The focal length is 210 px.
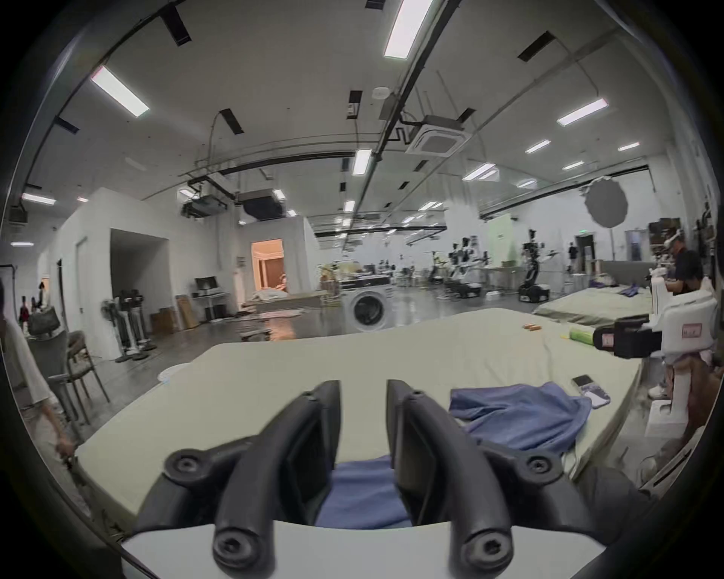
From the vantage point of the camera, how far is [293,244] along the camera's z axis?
693.3cm

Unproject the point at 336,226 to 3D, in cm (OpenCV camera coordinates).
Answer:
(-107.0, -264.2, 858.9)

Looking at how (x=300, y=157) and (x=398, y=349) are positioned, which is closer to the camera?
(x=398, y=349)

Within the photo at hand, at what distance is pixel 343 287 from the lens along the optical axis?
93.63 inches

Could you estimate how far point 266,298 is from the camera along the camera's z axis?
7.353 feet

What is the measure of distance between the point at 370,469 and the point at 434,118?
4.372 metres

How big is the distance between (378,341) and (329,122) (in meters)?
6.311

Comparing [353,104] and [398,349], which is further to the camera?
[353,104]

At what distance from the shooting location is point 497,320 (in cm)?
110.4

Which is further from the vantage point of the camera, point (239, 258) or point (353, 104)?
point (239, 258)

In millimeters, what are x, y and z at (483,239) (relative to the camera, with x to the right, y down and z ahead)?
(4510, -1862, 7010)

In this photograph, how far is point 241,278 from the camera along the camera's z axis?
6.449 metres

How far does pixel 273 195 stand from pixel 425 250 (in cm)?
613.7

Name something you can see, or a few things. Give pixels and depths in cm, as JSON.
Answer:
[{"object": "shirt", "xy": [520, 416], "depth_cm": 35.4}]

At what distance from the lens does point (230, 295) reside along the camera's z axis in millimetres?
5912

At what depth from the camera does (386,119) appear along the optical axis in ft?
15.844

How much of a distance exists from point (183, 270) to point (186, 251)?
54.6 centimetres

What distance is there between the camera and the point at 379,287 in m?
2.429
